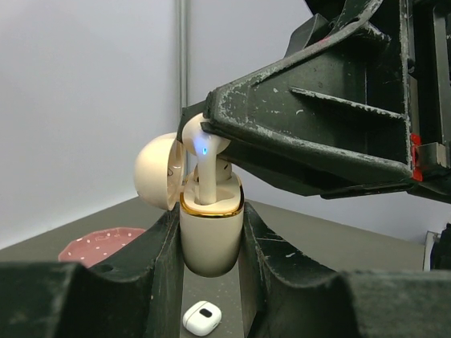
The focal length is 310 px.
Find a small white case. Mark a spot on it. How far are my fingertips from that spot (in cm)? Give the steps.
Where the fingertips would meet: at (211, 209), depth ≈ 14.9 cm
Small white case: at (202, 317), depth ≈ 43.3 cm
Forward = object depth - fingertip depth = 43.3 - 14.9 = 28.4 cm
Right of the fingertips ≈ -1.1 cm
Down from the fingertips ≈ 18.7 cm
Total distance = sqrt(forward^2 + right^2 + down^2) = sqrt(28.4^2 + (-1.1)^2 + 18.7^2) = 34.0 cm
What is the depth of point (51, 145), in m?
0.713
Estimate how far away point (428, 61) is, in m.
0.139
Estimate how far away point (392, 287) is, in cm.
3.2
